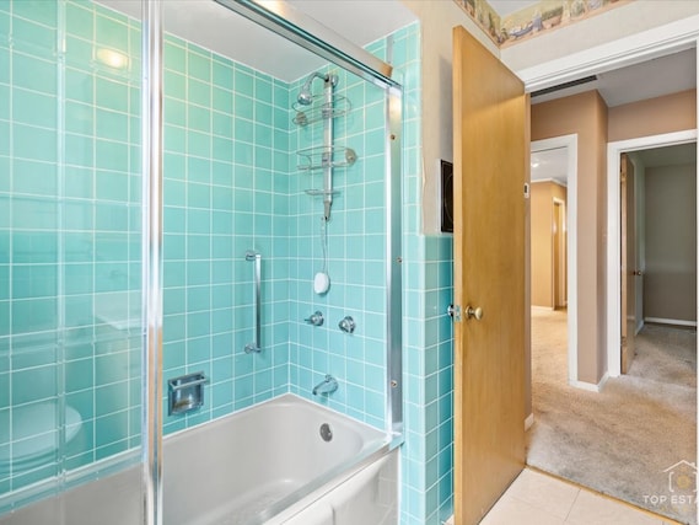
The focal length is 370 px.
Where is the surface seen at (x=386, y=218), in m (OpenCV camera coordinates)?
(0.16, -0.20, 1.64)

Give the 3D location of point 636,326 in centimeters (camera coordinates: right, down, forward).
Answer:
(398, 88, 514)

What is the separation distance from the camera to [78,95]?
54.4 inches

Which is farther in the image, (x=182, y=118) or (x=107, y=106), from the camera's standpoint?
(x=182, y=118)

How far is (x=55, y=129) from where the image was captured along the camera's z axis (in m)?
1.34

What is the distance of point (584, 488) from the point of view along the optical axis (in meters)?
1.83

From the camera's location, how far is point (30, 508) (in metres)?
1.20

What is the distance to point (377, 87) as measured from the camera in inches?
65.6

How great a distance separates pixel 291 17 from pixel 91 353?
1.43 meters

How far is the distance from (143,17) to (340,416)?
71.3 inches

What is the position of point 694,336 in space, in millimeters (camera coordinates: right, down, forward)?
(4631, 989, 4997)

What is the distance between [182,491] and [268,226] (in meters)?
1.36

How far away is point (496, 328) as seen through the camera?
1751mm

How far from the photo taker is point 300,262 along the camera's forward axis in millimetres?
2162

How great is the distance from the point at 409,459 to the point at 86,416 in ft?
4.33

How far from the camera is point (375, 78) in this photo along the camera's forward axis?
5.03ft

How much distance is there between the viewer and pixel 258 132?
2.07 m

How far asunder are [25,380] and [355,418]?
135cm

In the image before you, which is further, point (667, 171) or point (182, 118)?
point (667, 171)

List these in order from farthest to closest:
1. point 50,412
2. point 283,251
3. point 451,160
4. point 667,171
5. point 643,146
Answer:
point 667,171 > point 643,146 > point 283,251 > point 451,160 > point 50,412

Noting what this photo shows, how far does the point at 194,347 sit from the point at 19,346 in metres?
0.69

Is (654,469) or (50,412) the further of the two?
(654,469)

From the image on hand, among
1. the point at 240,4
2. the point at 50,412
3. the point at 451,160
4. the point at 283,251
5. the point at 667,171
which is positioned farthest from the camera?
the point at 667,171
